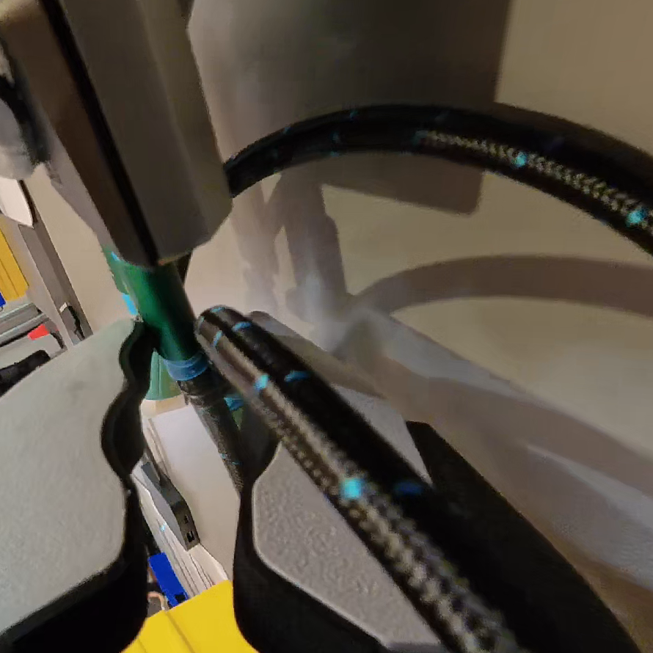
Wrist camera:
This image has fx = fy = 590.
nearer of the spot at (475, 610) and the spot at (1, 411) - the spot at (475, 610)
greater camera distance (the spot at (91, 551), the spot at (467, 179)) - the spot at (467, 179)
3D distance between the spot at (91, 551) and the spot at (296, 54) - 93 millimetres
distance the spot at (356, 157) to the spot at (1, 411) - 77 millimetres
